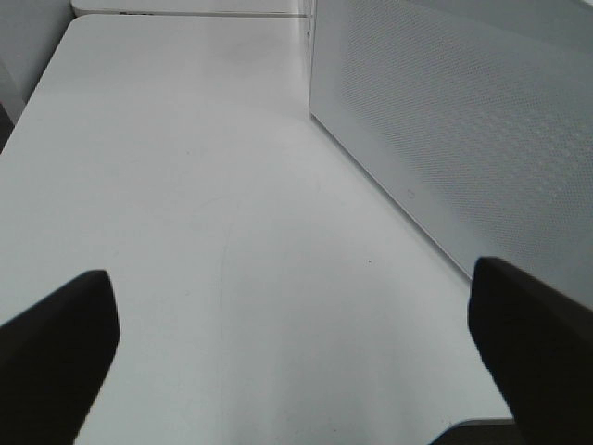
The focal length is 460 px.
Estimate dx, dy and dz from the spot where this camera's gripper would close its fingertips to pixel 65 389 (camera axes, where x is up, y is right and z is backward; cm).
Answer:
(-0.7, -4.8, 2.5)

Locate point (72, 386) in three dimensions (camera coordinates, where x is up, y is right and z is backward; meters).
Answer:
(-0.039, -0.048, -0.099)

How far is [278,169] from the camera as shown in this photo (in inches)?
19.95

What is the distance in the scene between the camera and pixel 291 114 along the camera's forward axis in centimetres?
57.0

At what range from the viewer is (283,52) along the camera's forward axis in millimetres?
663

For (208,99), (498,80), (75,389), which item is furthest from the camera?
(208,99)

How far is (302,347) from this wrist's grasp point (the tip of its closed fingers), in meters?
0.266

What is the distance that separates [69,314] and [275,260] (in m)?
0.334

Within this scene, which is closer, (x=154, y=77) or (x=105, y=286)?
(x=105, y=286)

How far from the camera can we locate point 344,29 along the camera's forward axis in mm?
442

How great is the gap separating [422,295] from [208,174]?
254 mm

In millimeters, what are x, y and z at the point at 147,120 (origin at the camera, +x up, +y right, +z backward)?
(99, -178, -557)

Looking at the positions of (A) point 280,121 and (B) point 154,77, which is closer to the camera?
(A) point 280,121

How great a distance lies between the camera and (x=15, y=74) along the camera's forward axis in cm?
58.6

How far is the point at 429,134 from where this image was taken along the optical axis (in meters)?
0.389

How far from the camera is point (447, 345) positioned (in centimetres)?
37.7

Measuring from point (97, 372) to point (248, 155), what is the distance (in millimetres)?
421

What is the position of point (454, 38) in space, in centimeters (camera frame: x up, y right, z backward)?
(11.7, 11.4, -33.0)

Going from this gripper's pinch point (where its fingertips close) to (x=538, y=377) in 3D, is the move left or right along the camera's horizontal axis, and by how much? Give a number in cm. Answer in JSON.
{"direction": "right", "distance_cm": 5.0}

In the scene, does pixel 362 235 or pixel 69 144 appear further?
pixel 69 144

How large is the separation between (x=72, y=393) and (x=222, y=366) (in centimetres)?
27.7

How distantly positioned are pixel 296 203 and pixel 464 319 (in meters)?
0.192

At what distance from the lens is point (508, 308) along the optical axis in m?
0.105

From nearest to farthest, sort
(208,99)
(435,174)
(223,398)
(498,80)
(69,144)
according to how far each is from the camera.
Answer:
(498,80), (223,398), (435,174), (69,144), (208,99)

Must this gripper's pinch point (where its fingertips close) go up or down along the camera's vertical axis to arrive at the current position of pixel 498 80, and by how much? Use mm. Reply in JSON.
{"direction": "up", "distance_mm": 114}

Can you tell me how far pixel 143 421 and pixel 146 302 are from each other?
0.097m

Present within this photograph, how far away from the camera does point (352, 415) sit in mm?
339
